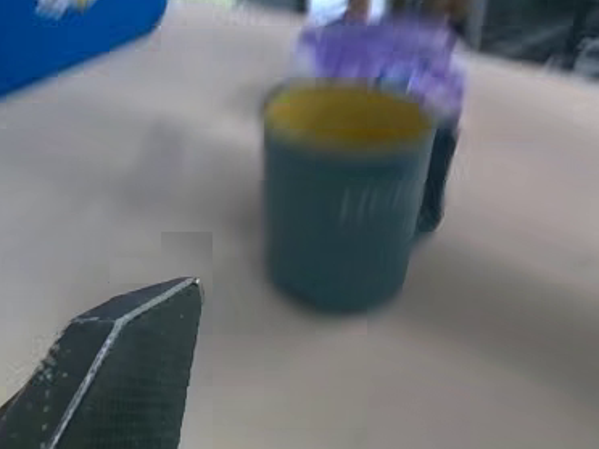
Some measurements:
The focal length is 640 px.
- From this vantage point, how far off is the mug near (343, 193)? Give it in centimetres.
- 25.3 centimetres
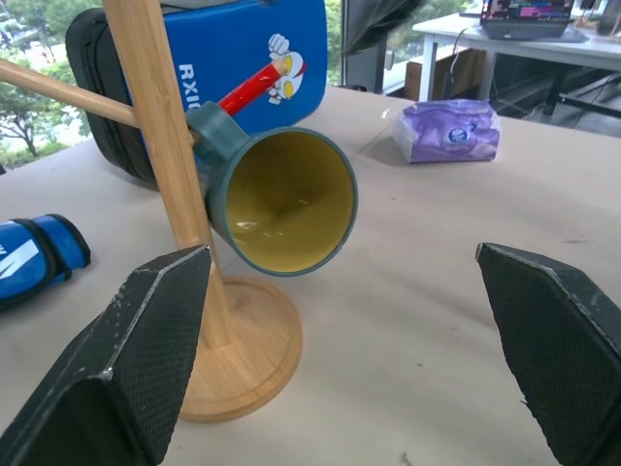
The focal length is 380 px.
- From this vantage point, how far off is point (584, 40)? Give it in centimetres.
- 112.5 centimetres
